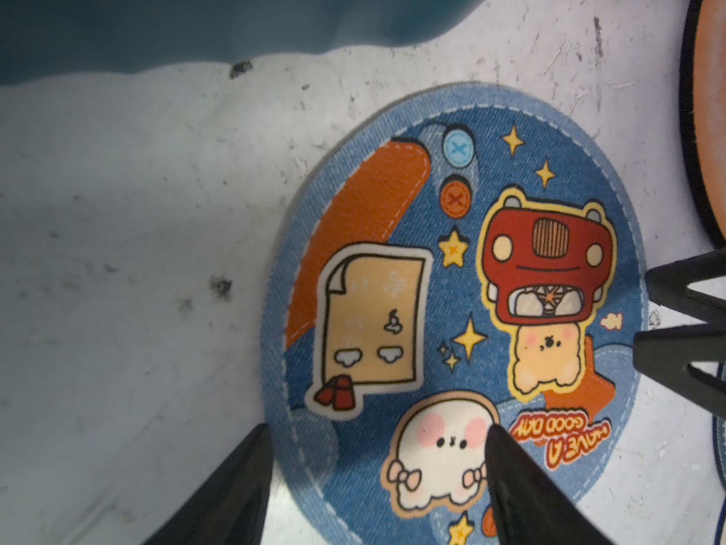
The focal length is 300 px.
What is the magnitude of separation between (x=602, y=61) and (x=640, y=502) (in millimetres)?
208

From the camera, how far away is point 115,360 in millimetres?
86

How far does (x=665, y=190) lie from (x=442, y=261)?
0.438 ft

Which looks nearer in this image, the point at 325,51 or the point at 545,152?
the point at 325,51

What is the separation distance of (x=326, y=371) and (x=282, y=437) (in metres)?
0.023

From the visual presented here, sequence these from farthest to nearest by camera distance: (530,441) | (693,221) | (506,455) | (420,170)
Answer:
(693,221), (530,441), (420,170), (506,455)

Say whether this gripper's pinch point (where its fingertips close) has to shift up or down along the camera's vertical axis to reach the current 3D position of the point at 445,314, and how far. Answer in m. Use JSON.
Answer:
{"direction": "up", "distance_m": 0.035}

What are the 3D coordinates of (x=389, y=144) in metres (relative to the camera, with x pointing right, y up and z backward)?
(0.009, 0.040, -0.101)

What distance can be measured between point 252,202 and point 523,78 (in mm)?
111

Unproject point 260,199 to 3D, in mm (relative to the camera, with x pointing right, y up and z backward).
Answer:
(-30, 21, -93)

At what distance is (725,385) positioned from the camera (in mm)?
95

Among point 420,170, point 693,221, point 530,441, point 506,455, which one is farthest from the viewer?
point 693,221

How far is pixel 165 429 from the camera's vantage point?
9.0 centimetres

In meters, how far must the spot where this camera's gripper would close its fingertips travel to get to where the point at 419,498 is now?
0.037

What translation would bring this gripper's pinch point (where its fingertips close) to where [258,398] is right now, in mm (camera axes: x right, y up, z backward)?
(-39, 14, -1)

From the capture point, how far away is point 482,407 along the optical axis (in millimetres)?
119

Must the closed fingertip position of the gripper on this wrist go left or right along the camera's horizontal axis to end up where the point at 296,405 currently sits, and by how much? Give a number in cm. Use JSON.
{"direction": "left", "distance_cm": 2.8}

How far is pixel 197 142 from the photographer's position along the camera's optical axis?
87 mm

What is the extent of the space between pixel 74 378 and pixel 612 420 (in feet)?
0.680

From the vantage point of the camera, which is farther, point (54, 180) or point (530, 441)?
point (530, 441)

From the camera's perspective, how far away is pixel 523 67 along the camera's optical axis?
11.5 cm

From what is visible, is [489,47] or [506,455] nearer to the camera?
[506,455]

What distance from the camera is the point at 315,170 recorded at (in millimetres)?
97

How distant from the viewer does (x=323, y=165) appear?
0.097 meters

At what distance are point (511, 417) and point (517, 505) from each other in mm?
55

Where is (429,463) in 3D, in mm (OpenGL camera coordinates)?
(25, -67, -113)

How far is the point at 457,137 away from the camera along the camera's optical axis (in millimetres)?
107
